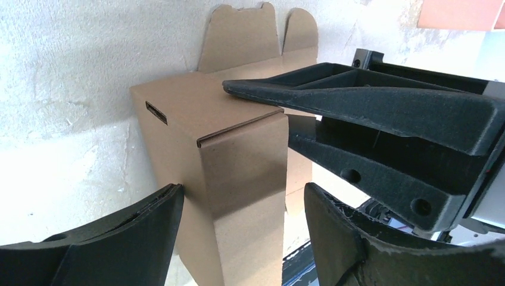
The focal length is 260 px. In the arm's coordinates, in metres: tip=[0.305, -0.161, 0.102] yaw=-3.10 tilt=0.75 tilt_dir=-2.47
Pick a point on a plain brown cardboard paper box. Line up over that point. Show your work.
Plain brown cardboard paper box: pixel (214, 134)
Where the gripper would land: (242, 188)
Error right in the picture ≈ -0.020 m
Error up in the picture ≈ 0.041 m
Picture right, in the arm's axes = (cos(yaw), sin(yaw)) = (cos(-3.10), sin(-3.10)) = (-0.999, -0.042)
Picture up, in the arm's axes = (-sin(yaw), cos(yaw)) = (0.042, -0.999)
Move = error right * picture right + error up * picture up = -0.020 * (-0.999, -0.042) + 0.041 * (0.042, -0.999) = (0.022, -0.040) m
New position = tip + move = (0.305, -0.161) + (0.022, -0.040) = (0.327, -0.201) m
Length of the move = sqrt(0.022^2 + (-0.040)^2) = 0.046 m
Lined up to begin with (within 0.02 m)? 0.046 >= 0.02, so no
